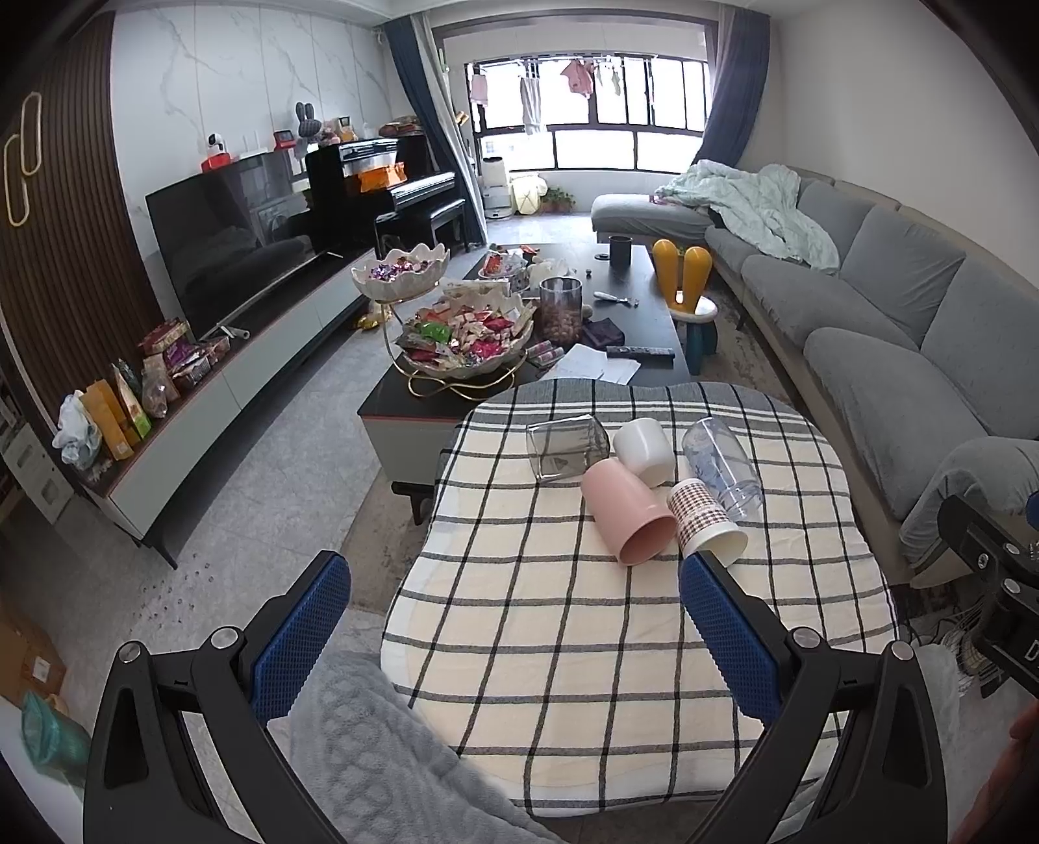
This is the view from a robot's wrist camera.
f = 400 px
If I drew a straight line from the pink cup at (636, 526) to the white cup at (643, 446), how long would it be? (in centimetres) Roughly is fine. Just the number. 12
What width must the gripper clear to close on the pink cup at (636, 526)? (in centimetres) Roughly is fine. Just the number. 7
camera to the white cup at (643, 446) distance pls
(in centimetres) Roughly is fine. Just the number. 45
Give the 3D distance separating the patterned paper cup at (705, 528) and the checked cloth at (564, 669). (in centimetres) Roughly is fine. Just the number. 19
In this picture, how far from the camera is the patterned paper cup at (705, 528)? (in centimetres) Roughly is fine. Just the number. 36
